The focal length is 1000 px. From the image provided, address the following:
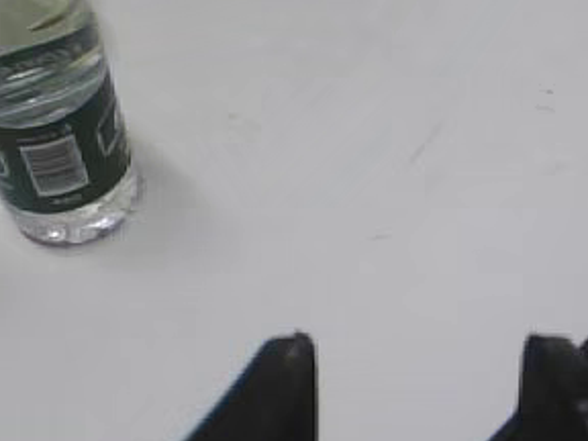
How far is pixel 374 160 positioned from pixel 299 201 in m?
0.042

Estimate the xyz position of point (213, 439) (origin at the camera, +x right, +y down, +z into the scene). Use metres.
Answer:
(-0.007, 0.020, 0.094)

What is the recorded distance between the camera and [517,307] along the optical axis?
41.3 cm

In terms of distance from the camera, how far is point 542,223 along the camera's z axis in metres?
0.439

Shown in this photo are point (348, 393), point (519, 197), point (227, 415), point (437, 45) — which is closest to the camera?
point (227, 415)

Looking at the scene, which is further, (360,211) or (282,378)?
(360,211)

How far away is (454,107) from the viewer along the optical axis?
48.9cm

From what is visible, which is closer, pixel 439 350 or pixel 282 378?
pixel 282 378

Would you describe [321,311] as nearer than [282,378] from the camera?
No

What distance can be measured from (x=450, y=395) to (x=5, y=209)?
0.220 meters

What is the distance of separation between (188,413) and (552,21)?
28.1cm

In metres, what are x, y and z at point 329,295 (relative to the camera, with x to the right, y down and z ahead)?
(0.015, 0.031, 0.426)

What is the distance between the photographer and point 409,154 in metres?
0.472

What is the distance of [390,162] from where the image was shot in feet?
1.540

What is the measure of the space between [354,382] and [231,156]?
0.136m

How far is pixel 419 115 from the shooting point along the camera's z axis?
488 mm

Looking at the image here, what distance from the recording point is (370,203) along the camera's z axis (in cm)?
45.5

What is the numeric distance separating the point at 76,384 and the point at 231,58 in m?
0.193

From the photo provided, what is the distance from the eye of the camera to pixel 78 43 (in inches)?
14.97

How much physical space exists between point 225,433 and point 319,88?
41.9 cm

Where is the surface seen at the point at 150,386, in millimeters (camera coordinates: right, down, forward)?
(-55, 64, 408)

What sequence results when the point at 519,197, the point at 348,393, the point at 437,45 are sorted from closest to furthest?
the point at 348,393 → the point at 519,197 → the point at 437,45

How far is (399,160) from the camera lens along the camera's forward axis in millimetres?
470
